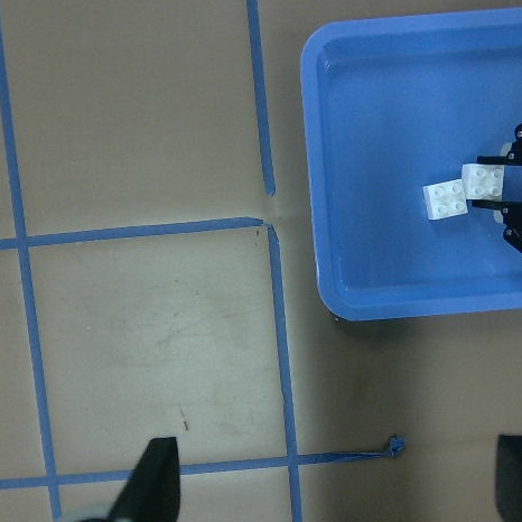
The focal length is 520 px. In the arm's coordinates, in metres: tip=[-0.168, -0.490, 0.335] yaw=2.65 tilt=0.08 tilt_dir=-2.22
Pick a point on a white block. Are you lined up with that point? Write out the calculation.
White block: pixel (445, 197)
Going straight down, the gripper lands at: (311, 301)
Error right in the picture ~ 0.123 m
Error up in the picture ~ 0.096 m
Picture right, in the arm's axes = (cos(yaw), sin(yaw)) = (cos(2.65), sin(2.65)) = (-0.882, 0.472)
Picture up, in the arm's axes = (-sin(yaw), cos(yaw)) = (-0.472, -0.882)
Move = error right * picture right + error up * picture up = 0.123 * (-0.882, 0.472) + 0.096 * (-0.472, -0.882) = (-0.154, -0.027) m
Target = tip + move = (-0.168, -0.490) + (-0.154, -0.027) = (-0.322, -0.517) m
Length of the move = sqrt((-0.154)**2 + (-0.027)**2) = 0.156 m
Lined up (within 0.02 m)? 0.156 >= 0.02, so no
